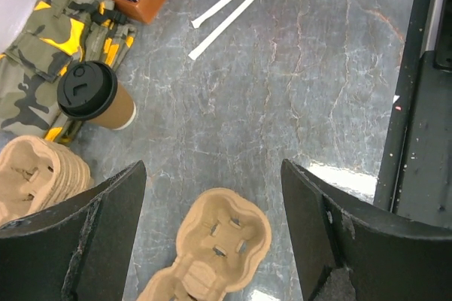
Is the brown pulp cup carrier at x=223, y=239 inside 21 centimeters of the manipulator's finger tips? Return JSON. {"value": false}
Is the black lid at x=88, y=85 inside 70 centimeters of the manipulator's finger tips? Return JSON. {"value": true}
